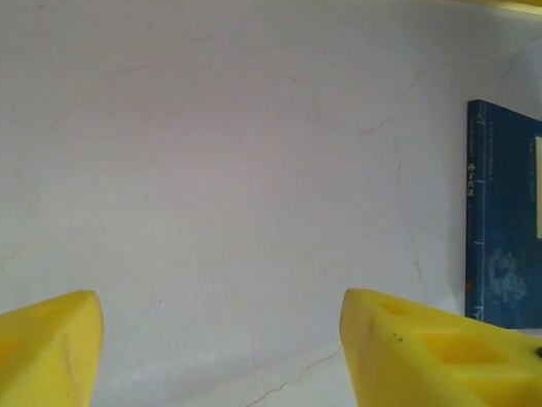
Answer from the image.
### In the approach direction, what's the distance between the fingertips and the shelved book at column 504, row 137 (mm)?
249

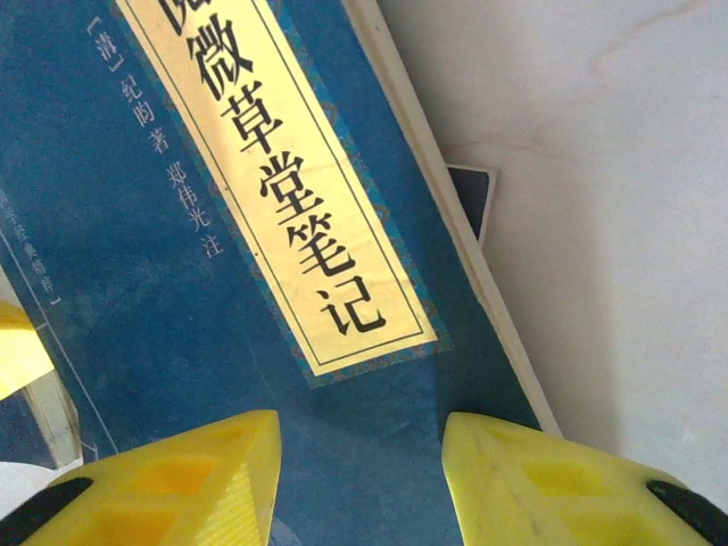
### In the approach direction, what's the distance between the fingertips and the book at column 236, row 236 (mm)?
19

